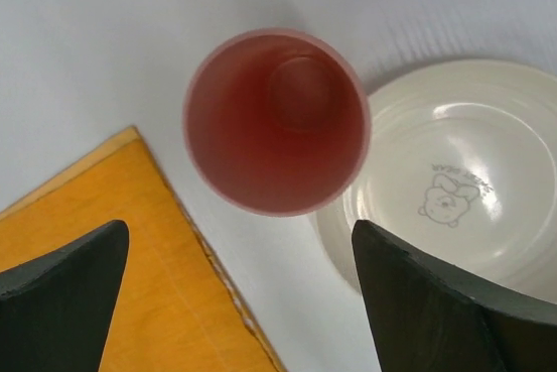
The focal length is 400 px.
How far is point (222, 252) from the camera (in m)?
0.355
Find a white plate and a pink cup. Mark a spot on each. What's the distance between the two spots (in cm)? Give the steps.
White plate: pixel (464, 174), depth ≈ 28.4 cm
Pink cup: pixel (276, 112), depth ≈ 30.3 cm
Offset in the image plane ≈ 14.3 cm
Depth offset = 30.3 − 28.4 = 1.9 cm
Distance = √(offset in the image plane² + depth offset²) = √(14.3² + 1.9²) = 14.4 cm
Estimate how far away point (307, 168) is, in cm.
24.0
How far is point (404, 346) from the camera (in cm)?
10.1
